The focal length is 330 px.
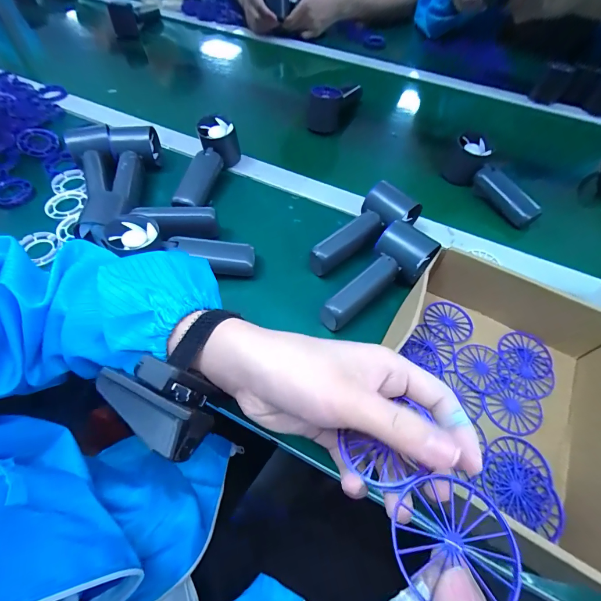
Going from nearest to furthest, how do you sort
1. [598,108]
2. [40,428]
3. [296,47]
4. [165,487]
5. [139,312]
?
[139,312] → [40,428] → [165,487] → [598,108] → [296,47]

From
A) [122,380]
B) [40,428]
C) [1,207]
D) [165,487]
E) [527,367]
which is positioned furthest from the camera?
[1,207]

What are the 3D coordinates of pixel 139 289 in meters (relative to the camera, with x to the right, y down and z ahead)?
(-0.109, -0.007, 0.222)

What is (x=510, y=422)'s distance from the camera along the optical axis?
29.3 centimetres

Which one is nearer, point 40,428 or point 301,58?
point 40,428

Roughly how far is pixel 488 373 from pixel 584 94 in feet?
2.128

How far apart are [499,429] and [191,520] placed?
12.85 inches

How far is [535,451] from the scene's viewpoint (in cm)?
27.8

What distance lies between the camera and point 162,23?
32.61 inches

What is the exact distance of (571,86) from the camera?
2.006 feet

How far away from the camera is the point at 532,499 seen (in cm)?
25.5

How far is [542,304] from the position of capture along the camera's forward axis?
316 mm

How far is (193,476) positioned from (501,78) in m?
1.134

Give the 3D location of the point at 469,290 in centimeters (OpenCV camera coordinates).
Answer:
(18.1, -1.0, 34.8)

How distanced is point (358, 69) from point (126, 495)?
933mm

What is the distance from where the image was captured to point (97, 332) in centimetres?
22.9

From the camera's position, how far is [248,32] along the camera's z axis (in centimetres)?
78.1

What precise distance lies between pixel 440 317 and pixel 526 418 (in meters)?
0.119

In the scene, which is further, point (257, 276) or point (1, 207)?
point (1, 207)

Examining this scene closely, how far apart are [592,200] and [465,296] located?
1.228 ft

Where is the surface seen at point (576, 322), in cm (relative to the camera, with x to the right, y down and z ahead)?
(26.0, 2.1, 30.7)

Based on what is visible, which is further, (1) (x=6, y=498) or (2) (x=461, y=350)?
(2) (x=461, y=350)

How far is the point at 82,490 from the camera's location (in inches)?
9.99
